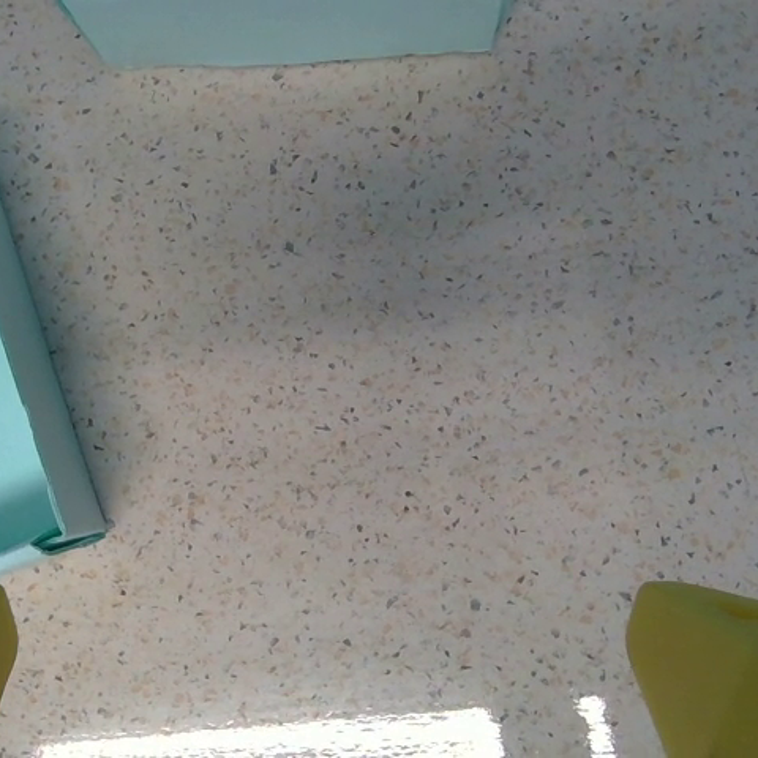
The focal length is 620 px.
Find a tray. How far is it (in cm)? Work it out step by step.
Pixel: (277, 26)
Edges: (84, 34), (496, 34)
Span in pixels = 496 - 84 = 412 px
Actual span ≈ 14.9 cm
Depth = focal length · actual span / span in pixels = 620 · 14.9 / 412 = 22.4 cm
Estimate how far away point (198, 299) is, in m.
0.23
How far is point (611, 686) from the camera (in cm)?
20.6
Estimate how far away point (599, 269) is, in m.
0.22
